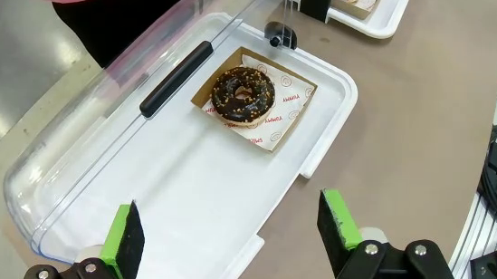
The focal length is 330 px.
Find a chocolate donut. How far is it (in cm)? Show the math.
Pixel: (243, 92)
Edge pixels: (217, 81), (268, 111)
Span in pixels = sqrt((268 - 217)^2 + (111 - 81)^2) = 59 px
True span ≈ 8.9 cm
Distance from the camera = focal length * true span / span in pixels = 330 * 8.9 / 59 = 49.8 cm
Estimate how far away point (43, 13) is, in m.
2.153
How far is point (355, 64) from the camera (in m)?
0.526
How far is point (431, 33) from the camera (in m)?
0.549
